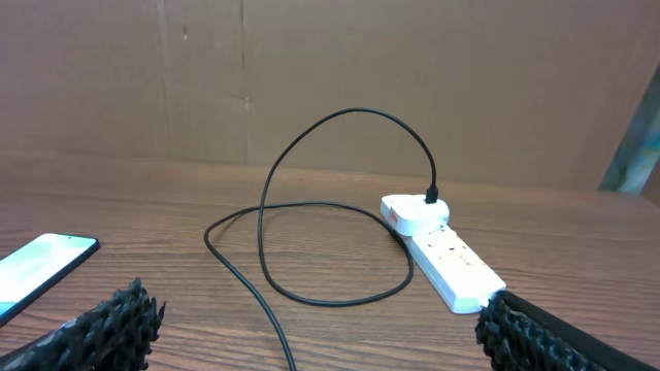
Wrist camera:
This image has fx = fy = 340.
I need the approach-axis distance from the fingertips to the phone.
21.3 centimetres

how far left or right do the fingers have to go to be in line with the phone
30.5 centimetres left

